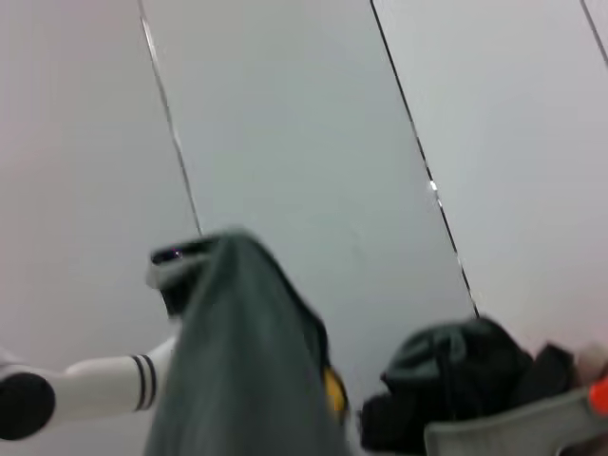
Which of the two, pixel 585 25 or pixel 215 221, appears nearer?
pixel 585 25

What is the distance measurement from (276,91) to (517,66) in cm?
38.2

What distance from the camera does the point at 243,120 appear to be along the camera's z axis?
0.924 m

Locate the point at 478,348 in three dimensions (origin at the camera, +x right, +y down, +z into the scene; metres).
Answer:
(0.216, 0.152, 0.744)

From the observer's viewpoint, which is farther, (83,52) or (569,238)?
(83,52)

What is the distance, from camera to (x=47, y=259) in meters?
0.798

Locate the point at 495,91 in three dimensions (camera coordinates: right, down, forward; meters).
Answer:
(0.255, -0.190, 0.797)

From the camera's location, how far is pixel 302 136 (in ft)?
3.080

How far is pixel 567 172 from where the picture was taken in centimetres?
69.7

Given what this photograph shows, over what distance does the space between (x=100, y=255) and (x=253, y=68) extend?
0.388 metres

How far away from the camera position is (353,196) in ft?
3.049

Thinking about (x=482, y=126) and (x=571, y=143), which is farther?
(x=482, y=126)

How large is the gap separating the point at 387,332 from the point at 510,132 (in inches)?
13.44

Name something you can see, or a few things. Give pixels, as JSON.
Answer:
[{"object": "towel", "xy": [247, 370]}]

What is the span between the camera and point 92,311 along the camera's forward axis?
2.604ft

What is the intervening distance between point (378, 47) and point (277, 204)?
1.158 ft

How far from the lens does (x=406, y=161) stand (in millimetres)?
970

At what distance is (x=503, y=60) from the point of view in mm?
768
